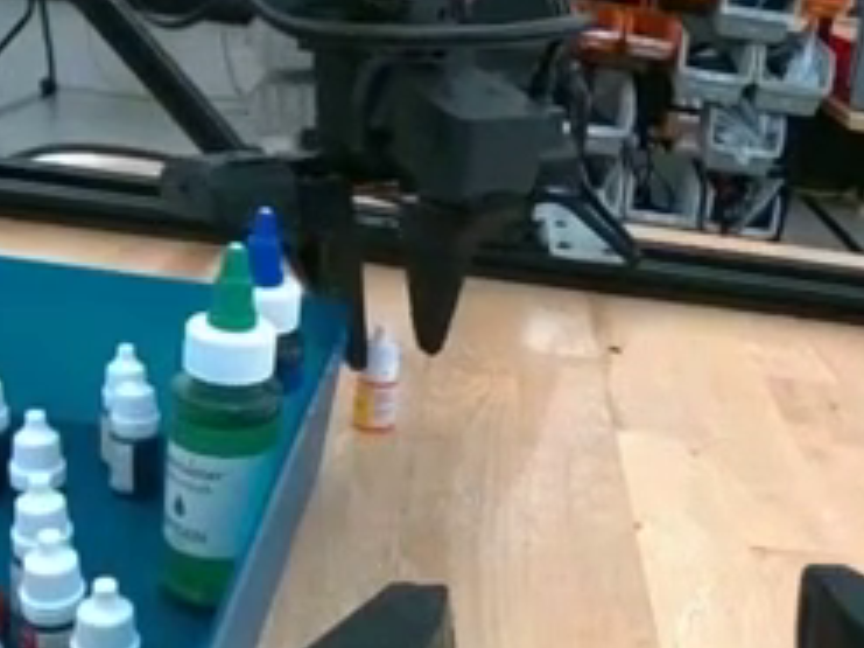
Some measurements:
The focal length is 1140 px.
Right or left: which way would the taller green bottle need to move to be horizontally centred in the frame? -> right
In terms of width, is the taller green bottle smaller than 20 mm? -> No
